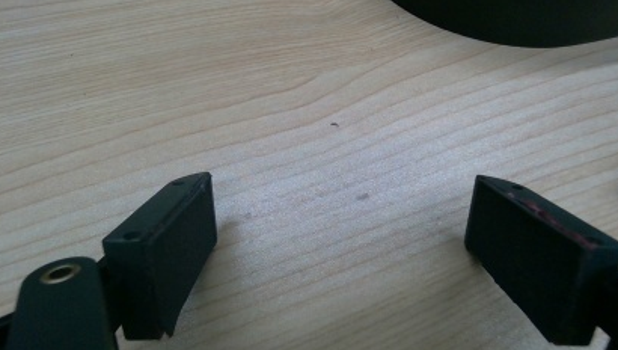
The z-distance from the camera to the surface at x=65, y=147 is 0.118 meters.
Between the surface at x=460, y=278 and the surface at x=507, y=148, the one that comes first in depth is the surface at x=460, y=278.
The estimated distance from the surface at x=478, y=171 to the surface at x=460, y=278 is 0.039 meters.
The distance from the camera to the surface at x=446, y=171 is 0.114 meters.
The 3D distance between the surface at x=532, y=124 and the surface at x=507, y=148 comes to 0.017 meters.
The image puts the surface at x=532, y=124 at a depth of 0.123 meters.
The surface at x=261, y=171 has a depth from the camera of 0.114 meters.
